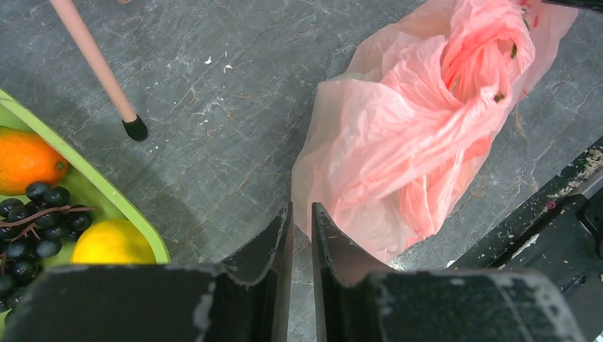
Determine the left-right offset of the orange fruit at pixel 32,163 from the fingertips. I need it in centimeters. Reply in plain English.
The sideways correction needed to align the end effector with the orange fruit at pixel 32,163 is 24.1cm to the left.
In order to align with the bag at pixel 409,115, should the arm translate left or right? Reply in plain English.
Measured against the claw, the bag at pixel 409,115 lies right.
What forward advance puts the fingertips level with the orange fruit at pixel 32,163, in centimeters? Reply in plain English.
Ignoring sideways offset, the orange fruit at pixel 32,163 is ahead of the fingertips along the gripper's pointing direction by 9.9cm.
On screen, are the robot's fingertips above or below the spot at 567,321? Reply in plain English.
In the frame, the robot's fingertips are above the spot at 567,321.
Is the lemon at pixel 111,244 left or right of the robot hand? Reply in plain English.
For alignment with the lemon at pixel 111,244, the direction of travel is left.
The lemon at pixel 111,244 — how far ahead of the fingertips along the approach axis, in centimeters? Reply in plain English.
The remaining forward travel before the fingers are even with the lemon at pixel 111,244 is 3.5cm.
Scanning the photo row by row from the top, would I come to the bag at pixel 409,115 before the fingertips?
Yes.
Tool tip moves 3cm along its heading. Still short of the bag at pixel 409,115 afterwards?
Yes
